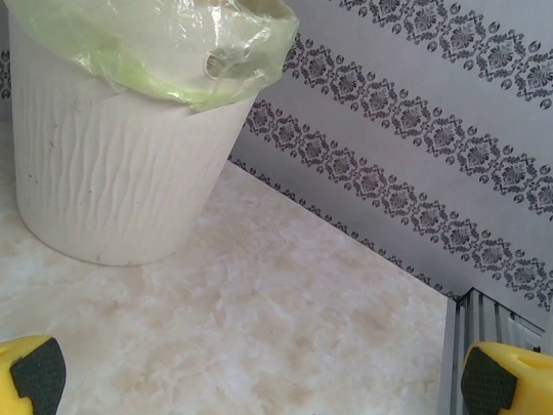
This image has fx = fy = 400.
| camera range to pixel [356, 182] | 74 centimeters |
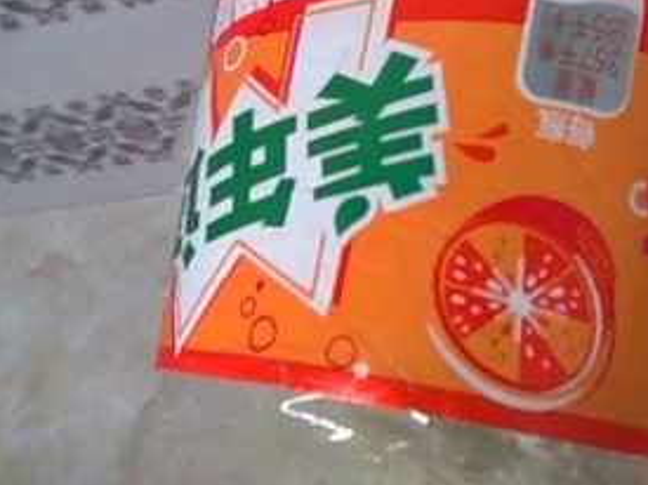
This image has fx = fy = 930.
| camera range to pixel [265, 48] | 8 centimeters |
